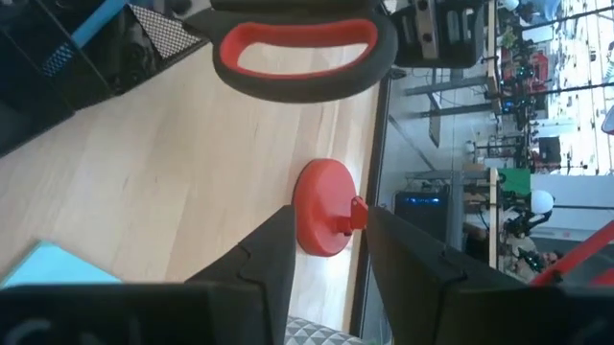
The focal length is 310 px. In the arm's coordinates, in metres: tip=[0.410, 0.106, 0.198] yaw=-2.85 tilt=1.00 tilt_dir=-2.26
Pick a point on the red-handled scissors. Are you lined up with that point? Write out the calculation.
Red-handled scissors: pixel (240, 27)
Going straight down, the gripper lands at: (106, 215)
Offset right in the picture ~ -0.015 m, ignoring height (the point only appears right of the landing spot because of the viewpoint)
Offset up in the picture ~ 0.082 m
Picture right, in the arm's axes = (cos(yaw), sin(yaw)) = (cos(-2.85), sin(-2.85)) = (-0.958, -0.287)
Picture up, in the arm's axes = (-sin(yaw), cos(yaw)) = (0.287, -0.958)
Move = offset right * picture right + offset up * picture up = -0.015 * (-0.958, -0.287) + 0.082 * (0.287, -0.958) = (0.038, -0.074) m
Goal = tip + move = (0.410, 0.106) + (0.038, -0.074) = (0.448, 0.032) m
Length of the move = sqrt(0.038**2 + (-0.074)**2) = 0.083 m
Lined up (within 0.02 m)? 0.083 >= 0.02, so no
